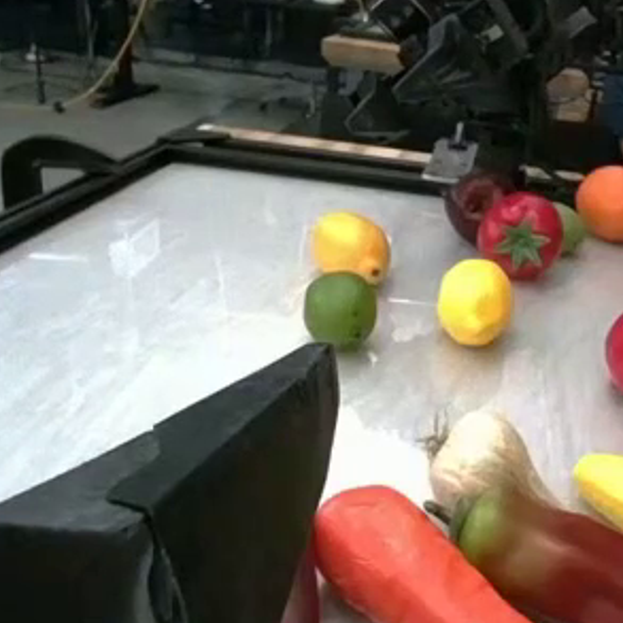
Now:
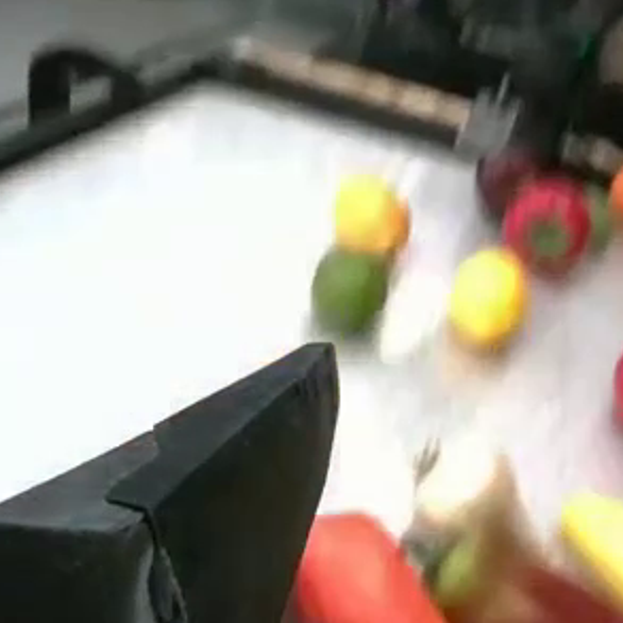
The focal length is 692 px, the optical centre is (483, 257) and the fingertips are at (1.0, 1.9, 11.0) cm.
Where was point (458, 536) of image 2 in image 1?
[478, 496]
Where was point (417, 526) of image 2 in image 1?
[436, 492]
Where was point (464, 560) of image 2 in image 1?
[487, 515]
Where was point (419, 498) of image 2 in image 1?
[436, 469]
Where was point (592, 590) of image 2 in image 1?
[618, 527]
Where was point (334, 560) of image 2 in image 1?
[360, 527]
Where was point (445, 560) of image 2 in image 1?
[468, 517]
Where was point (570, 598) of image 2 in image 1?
[598, 536]
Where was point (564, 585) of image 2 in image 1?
[590, 526]
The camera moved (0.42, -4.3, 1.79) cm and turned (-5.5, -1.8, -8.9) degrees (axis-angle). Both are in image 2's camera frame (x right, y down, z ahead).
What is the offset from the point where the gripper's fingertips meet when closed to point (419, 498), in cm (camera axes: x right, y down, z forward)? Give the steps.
Same point in image 1: (436, 469)
Lens distortion: small
With the camera's turn undone = (436, 469) rotated by (5.5, 1.8, 8.9) degrees = (432, 390)
Shift in y = 390 - 498 = -108 px
Pixels from centre = 390 - 257 = 133 px
Depth = (focal length * move down - pixels from centre * move ahead) / shift = (692 * (-4.3) - 133 * 1.79) / (-108) = (-2975.6 - 238.07) / (-108) = -3213.67 / (-108) = 29.8 cm
Right of the camera = (x - centre x) * depth / focal length = (419 - 483) * 29.8 / 692 = -2.8 cm
Down from the camera = (y - centre y) * depth / focal length = (498 - 257) * 29.8 / 692 = 10.4 cm
From the fingertips = (right, down, depth) - fingertips = (-2.8, 10.4, 29.8) - (1.0, 1.9, 11.0) = (-3.8, 8.5, 18.8) cm
Between the fingers? no
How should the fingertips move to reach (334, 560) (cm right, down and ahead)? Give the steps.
Same point in image 1: (360, 527)
Lens distortion: small
With the camera's turn undone = (360, 527) rotated by (5.5, 1.8, 8.9) degrees = (352, 432)
Shift in y = 432 - 560 = -128 px
Pixels from centre = 432 - 257 = 175 px
Depth = (focal length * move down - pixels from centre * move ahead) / shift = (692 * (-4.3) - 175 * 1.79) / (-128) = (-2975.6 - 313.25) / (-128) = -3288.85 / (-128) = 25.7 cm
Right of the camera ≈ -5.6 cm
Down from the camera ≈ 11.4 cm
From the fingertips = (right, down, depth) - fingertips = (-5.6, 11.4, 25.7) - (1.0, 1.9, 11.0) = (-6.6, 9.5, 14.7) cm
Between the fingers? no
